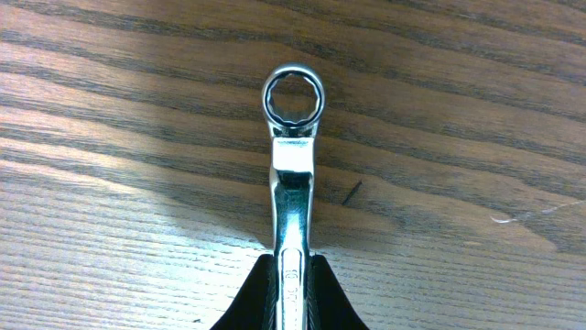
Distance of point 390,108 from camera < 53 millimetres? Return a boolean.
False
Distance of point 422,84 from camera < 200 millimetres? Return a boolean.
True
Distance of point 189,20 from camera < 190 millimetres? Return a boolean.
True
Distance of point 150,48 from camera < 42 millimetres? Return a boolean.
False
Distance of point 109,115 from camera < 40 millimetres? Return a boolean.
False
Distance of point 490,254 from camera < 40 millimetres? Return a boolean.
False
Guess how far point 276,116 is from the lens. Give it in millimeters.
91 millimetres
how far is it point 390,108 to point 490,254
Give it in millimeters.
69 millimetres
